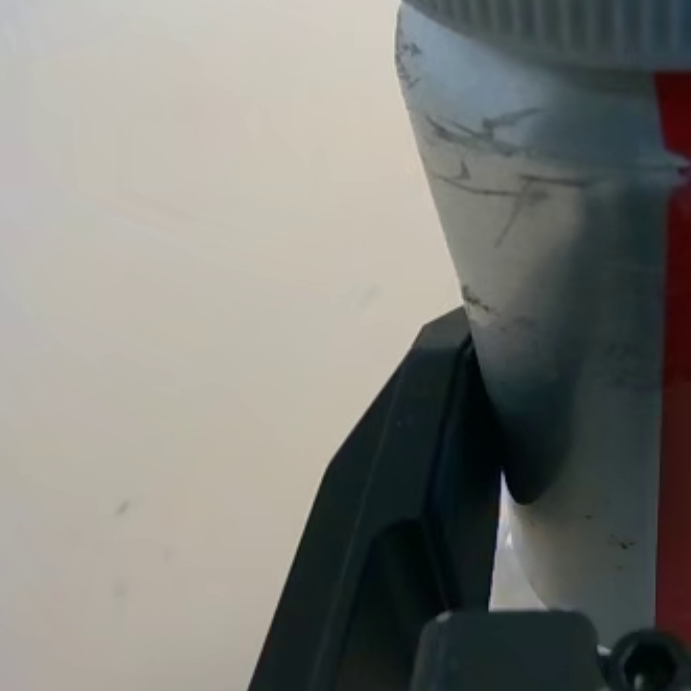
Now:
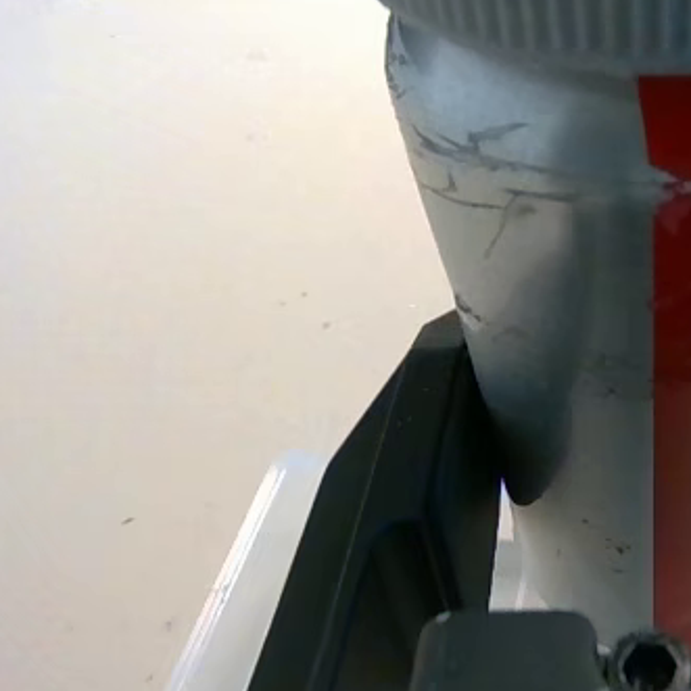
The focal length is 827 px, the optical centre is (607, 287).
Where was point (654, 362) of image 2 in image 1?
moved
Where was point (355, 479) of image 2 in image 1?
on the gripper
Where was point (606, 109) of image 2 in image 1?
moved
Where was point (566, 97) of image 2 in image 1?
moved
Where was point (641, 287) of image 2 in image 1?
moved
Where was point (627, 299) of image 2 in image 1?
moved
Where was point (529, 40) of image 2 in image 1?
on the gripper
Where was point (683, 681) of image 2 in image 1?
on the gripper
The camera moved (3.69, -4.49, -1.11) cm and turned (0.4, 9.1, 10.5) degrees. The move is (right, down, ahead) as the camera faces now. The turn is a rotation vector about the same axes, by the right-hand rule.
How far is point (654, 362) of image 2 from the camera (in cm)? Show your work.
In image 1: it moved, so can't triangulate
Depth by eye ≈ 8.5 cm
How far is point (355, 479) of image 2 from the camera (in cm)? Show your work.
In image 1: it moves with the camera, so can't triangulate
Depth by eye ≈ 9.4 cm
